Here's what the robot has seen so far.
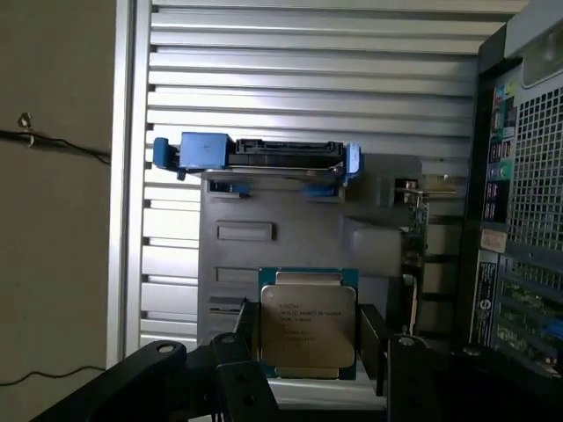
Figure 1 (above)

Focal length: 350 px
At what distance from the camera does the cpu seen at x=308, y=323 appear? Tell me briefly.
Around 14 cm.
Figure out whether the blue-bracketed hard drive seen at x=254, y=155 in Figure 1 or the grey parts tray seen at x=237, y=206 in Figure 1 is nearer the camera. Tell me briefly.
The blue-bracketed hard drive, I think.
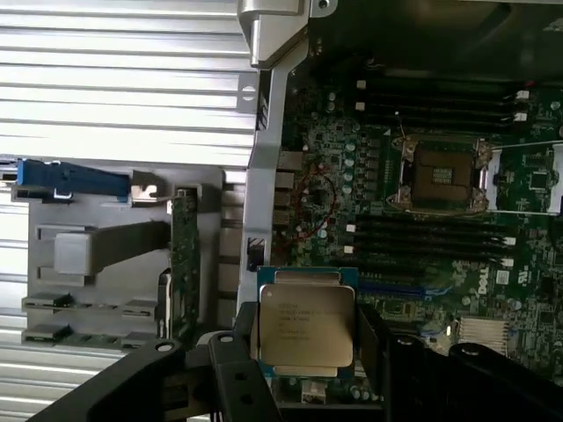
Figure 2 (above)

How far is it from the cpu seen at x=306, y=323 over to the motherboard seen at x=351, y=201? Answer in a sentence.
The distance is about 23 cm.
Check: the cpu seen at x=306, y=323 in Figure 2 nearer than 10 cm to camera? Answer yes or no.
No.
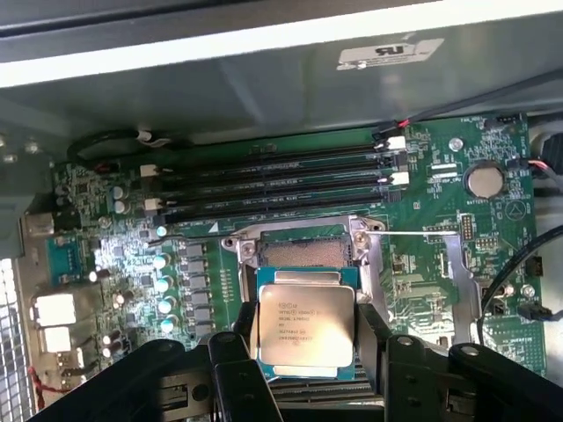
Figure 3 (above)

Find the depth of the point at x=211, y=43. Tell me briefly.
Somewhere near 7 cm.
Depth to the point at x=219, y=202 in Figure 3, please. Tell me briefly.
Approximately 22 cm.
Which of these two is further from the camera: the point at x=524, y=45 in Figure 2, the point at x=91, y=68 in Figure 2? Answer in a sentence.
The more distant is the point at x=91, y=68 in Figure 2.
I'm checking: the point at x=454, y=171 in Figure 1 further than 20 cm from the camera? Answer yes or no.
Yes.
